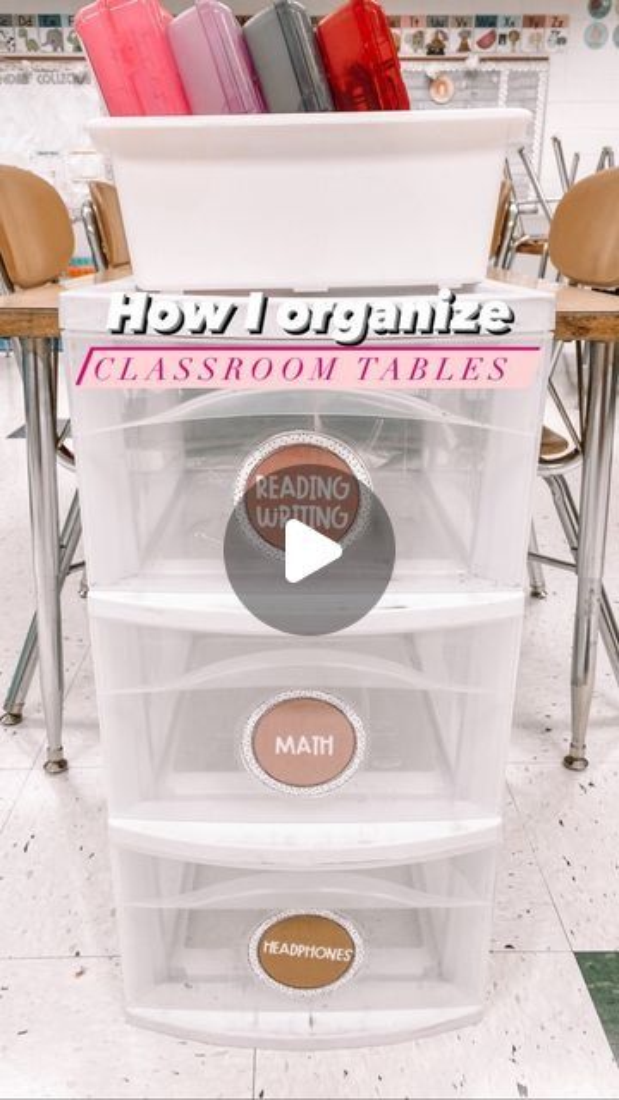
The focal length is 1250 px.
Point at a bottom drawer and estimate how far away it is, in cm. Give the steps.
Pixel: (303, 949)
Endpoints: (124, 949), (485, 949)
Span in pixels = 485 − 124 = 361 px
Actual span ≈ 33.5 cm
Distance from the camera = focal length × actual span / span in pixels = 1250 × 33.5 / 361 = 116.0 cm
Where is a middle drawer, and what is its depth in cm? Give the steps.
Pixel: (308, 719)
Endpoints: (102, 722), (508, 719)
Span in pixels = √((508 − 102)² + (722 − 719)²) = 406 px
Actual span ≈ 35.4 cm
Distance from the camera = focal length × actual span / span in pixels = 1250 × 35.4 / 406 = 109.0 cm
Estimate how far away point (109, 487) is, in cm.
101.4
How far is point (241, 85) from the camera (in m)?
0.954
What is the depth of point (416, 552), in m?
1.059
